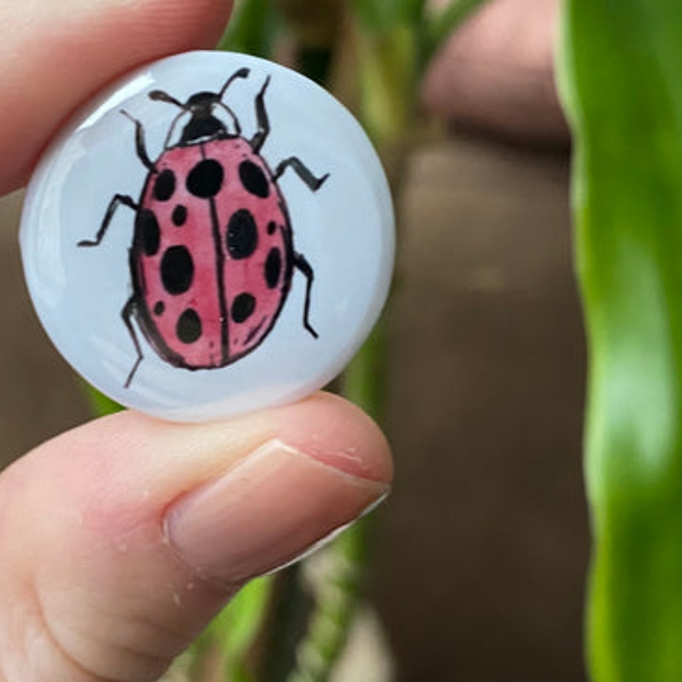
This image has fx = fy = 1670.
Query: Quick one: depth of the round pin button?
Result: It's about 10.9cm away.
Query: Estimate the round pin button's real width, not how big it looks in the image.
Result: Something like 2.5cm.
